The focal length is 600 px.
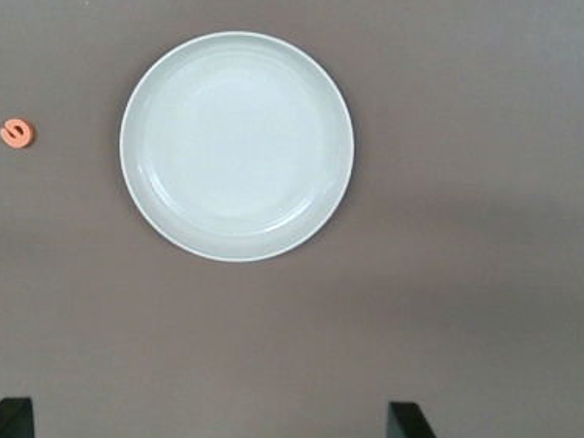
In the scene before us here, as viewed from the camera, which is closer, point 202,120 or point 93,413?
point 202,120

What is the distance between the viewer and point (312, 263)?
0.566 m

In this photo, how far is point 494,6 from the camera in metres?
0.508

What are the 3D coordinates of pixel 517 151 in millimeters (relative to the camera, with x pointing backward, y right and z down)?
(-544, 200, -61)

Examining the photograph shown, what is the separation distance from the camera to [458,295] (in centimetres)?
58.2

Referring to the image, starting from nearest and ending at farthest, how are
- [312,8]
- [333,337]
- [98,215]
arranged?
[312,8] → [98,215] → [333,337]

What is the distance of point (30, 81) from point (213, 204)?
193mm

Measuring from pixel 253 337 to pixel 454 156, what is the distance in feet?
0.830

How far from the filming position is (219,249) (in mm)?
541

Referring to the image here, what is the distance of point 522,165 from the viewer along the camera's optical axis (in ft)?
1.798

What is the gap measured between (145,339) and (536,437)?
406 mm

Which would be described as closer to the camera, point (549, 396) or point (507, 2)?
point (507, 2)

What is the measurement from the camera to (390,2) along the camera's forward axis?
1.647ft

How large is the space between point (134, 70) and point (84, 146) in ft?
0.270

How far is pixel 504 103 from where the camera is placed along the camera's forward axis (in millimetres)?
531

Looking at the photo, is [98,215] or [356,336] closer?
[98,215]

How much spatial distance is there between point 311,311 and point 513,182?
0.219m

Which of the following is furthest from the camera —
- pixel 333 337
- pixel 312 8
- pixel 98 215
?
pixel 333 337

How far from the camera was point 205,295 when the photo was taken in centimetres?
57.1

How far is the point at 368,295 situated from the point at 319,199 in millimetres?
111

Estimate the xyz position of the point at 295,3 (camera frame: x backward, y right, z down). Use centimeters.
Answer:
(-49.8, 0.3, -18.1)

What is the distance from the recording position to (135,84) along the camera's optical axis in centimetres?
51.1

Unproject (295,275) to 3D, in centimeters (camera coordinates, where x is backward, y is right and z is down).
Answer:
(-56.9, 0.3, 5.3)
